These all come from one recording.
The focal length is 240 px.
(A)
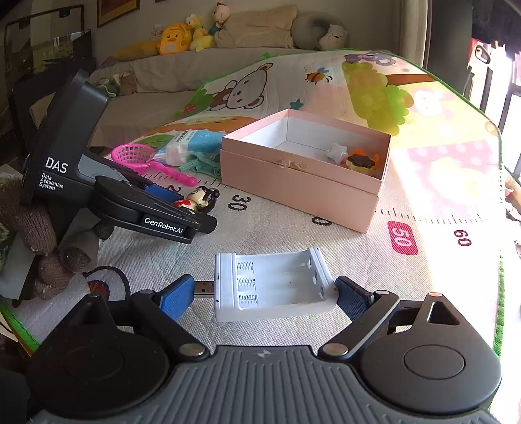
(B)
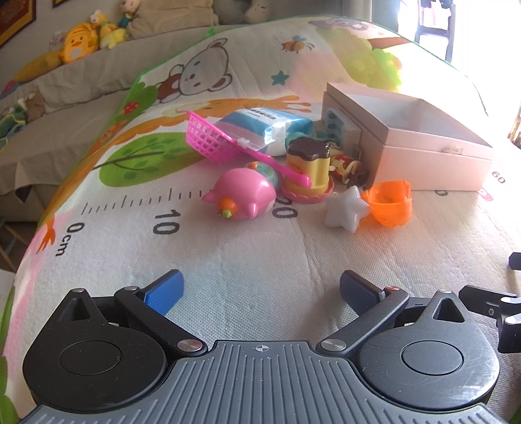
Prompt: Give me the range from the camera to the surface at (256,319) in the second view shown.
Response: Its depth is about 13.8 cm.

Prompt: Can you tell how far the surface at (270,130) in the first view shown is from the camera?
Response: Close to 38.9 cm.

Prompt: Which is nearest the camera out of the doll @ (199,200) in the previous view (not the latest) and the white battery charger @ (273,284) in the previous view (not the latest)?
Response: The white battery charger is nearer the lens.

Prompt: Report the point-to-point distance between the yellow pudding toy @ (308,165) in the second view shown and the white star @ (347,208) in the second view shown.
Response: About 5.0 cm apart.

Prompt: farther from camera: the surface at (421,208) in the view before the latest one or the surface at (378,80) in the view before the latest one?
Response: The surface at (378,80) in the view before the latest one is deeper.

